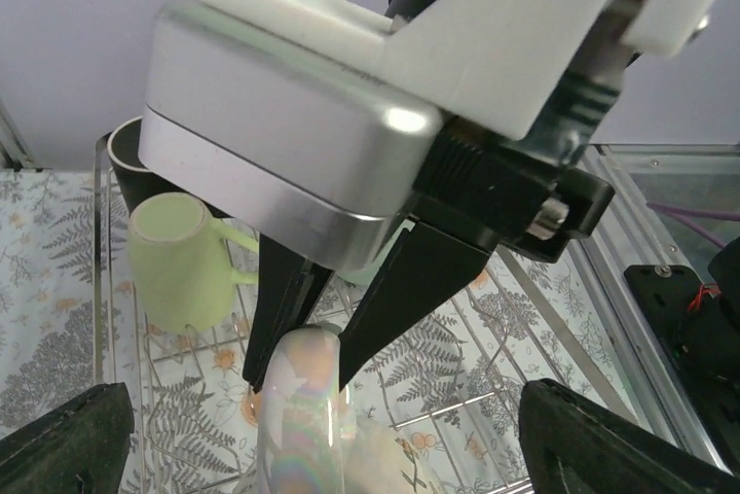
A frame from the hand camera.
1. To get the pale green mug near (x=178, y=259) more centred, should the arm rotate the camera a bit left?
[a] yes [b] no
[a]
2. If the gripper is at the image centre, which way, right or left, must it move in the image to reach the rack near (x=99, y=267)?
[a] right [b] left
[b]
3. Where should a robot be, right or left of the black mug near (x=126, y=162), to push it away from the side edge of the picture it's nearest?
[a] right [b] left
[b]
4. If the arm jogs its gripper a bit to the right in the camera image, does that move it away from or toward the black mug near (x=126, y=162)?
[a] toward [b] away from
[b]
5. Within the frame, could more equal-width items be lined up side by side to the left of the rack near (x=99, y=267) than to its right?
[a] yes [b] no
[b]
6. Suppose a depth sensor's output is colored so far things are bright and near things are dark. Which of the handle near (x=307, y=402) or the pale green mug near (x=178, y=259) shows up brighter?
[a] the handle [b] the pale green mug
[b]
